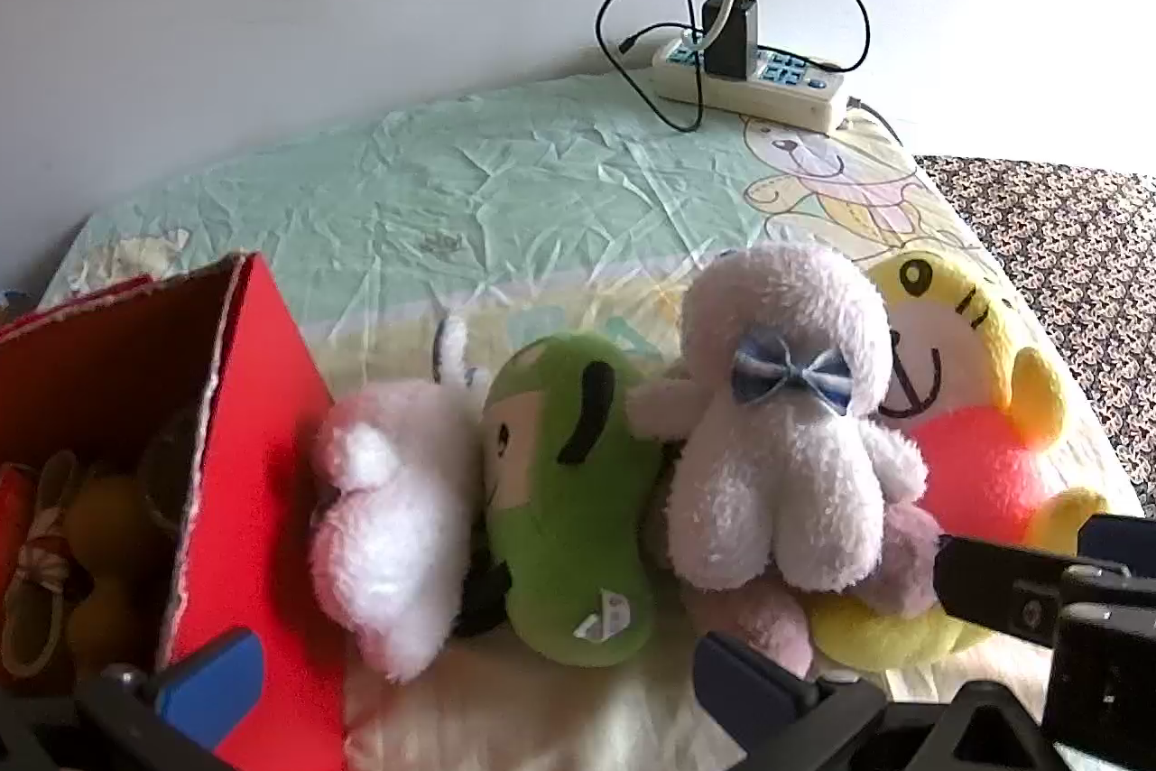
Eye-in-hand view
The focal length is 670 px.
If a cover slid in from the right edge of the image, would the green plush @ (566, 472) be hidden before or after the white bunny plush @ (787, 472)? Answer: After
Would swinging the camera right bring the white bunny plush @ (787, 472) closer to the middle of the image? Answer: Yes
